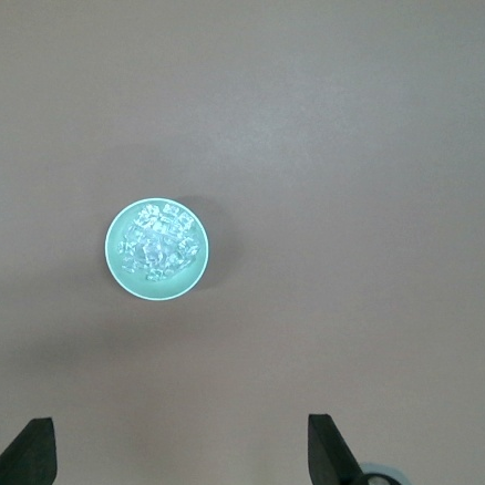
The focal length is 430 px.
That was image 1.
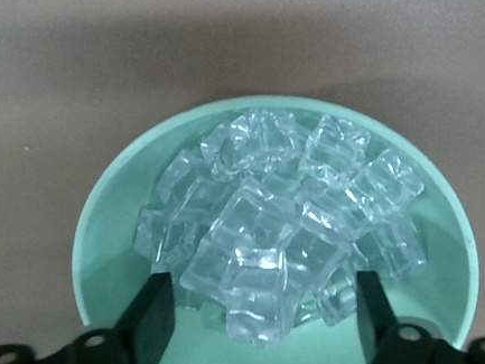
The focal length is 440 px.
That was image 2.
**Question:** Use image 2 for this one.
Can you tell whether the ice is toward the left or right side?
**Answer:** right

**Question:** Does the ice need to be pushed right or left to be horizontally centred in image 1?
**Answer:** right

